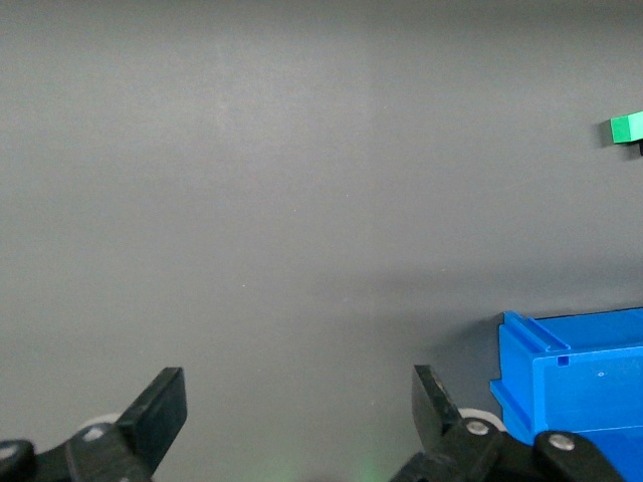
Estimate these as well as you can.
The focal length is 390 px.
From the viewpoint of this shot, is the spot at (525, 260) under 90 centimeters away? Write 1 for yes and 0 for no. 1
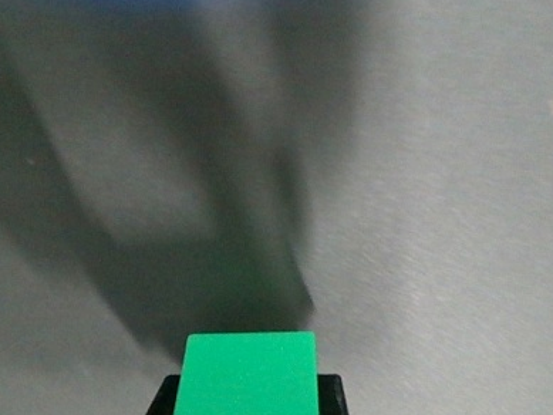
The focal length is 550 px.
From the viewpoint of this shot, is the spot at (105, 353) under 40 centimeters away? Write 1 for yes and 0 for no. 1
